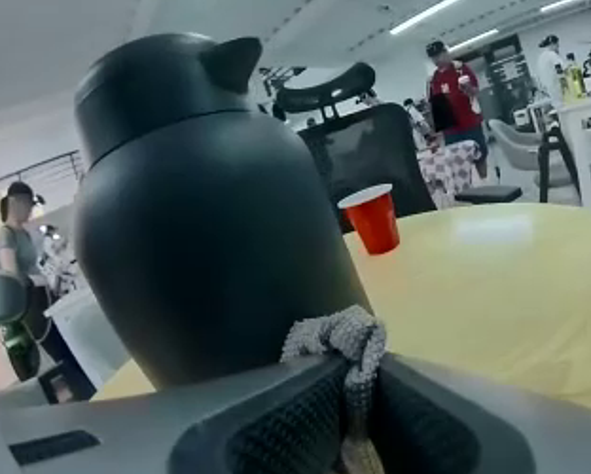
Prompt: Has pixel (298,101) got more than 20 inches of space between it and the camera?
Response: yes

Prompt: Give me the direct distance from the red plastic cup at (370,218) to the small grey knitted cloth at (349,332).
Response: ~10.3 inches

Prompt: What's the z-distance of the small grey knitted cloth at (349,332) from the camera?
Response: ~4.2 inches

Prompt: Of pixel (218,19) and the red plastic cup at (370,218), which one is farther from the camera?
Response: pixel (218,19)

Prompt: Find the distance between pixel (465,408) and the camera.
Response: ~2.7 inches

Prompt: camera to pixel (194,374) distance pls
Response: ~5.4 inches

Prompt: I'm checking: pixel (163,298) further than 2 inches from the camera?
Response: yes

